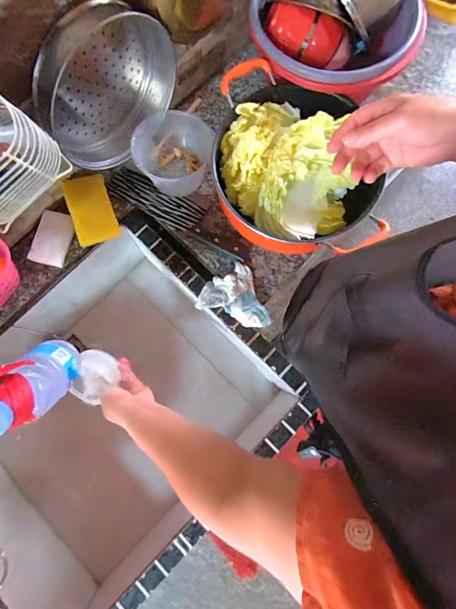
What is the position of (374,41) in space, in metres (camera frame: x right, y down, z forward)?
(0.282, -0.505, 0.633)

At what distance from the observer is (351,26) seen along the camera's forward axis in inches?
22.32

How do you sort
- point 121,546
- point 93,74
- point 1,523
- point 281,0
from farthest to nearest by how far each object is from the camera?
point 121,546 → point 1,523 → point 281,0 → point 93,74

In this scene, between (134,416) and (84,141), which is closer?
(134,416)

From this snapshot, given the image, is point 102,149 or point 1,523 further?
point 1,523

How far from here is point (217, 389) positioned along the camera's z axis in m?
0.793

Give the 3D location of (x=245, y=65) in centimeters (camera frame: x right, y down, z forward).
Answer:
(3.0, -40.3, 55.6)

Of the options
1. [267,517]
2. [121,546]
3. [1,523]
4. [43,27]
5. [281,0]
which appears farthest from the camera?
[121,546]

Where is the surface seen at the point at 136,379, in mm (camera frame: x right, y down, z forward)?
(-161, 131, 590)

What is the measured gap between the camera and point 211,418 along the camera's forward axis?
0.765 m

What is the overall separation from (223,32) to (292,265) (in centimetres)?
48.8

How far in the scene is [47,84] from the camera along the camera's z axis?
0.458 meters

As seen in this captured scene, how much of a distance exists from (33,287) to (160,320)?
28.6 cm

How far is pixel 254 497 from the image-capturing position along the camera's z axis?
1.129 feet

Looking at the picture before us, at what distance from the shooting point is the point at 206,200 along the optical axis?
0.661m

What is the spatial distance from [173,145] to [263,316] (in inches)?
15.28

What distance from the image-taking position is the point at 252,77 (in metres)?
0.704

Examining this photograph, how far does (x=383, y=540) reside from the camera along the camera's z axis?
0.611 ft

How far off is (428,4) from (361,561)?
2.878ft

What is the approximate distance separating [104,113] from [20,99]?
15.9 centimetres

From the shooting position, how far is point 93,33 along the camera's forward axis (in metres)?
0.456

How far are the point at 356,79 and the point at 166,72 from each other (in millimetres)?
321

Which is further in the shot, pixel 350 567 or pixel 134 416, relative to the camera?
pixel 134 416
